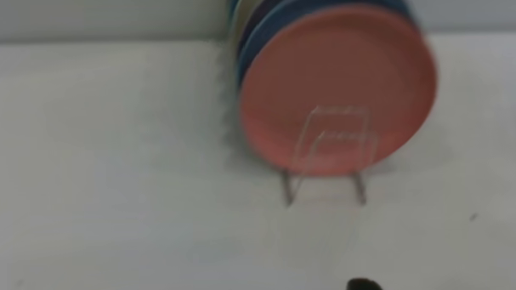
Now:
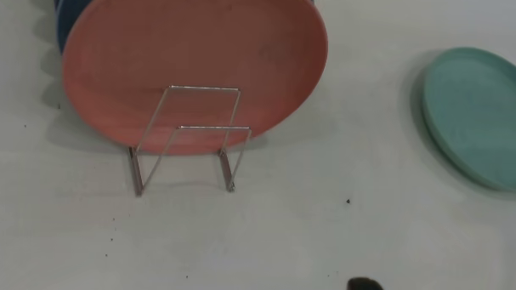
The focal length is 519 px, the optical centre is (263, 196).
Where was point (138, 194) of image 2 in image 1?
[288, 204]
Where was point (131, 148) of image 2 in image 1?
[284, 171]
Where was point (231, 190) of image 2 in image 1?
[363, 203]
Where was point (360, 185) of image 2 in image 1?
[484, 204]
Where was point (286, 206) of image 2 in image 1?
[412, 217]
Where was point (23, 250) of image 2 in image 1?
[206, 237]
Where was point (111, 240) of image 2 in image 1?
[268, 234]
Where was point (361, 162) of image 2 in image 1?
[484, 185]
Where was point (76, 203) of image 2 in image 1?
[243, 208]
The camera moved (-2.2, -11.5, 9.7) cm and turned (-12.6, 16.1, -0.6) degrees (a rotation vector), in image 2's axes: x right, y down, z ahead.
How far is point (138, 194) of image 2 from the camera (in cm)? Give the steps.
Match in image 1: (288, 204)
Lens distortion: small
Without the rotation = (288, 204) rotated by (12.6, -16.1, 0.6) degrees = (139, 86)
Disparity in y = 86 - 194 = -108 px
Pixels from centre = 86 - 196 = -110 px
Depth = (focal length · move down - pixels from centre · move ahead) / disparity = (519 · (-11.5) - (-110) · 9.7) / (-108) = (-5968.5 - (-1067)) / (-108) = -4901.5 / (-108) = 45.4 cm
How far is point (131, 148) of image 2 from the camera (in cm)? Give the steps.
Match in image 1: (284, 171)
Lens distortion: small
Without the rotation = (284, 171) rotated by (12.6, -16.1, 0.6) degrees = (134, 50)
Disparity in y = 50 - 148 = -98 px
Pixels from centre = 50 - 196 = -146 px
Depth = (focal length · move down - pixels from centre · move ahead) / disparity = (519 · (-11.5) - (-146) · 9.7) / (-98) = (-5968.5 - (-1416.2)) / (-98) = -4552.3 / (-98) = 46.5 cm
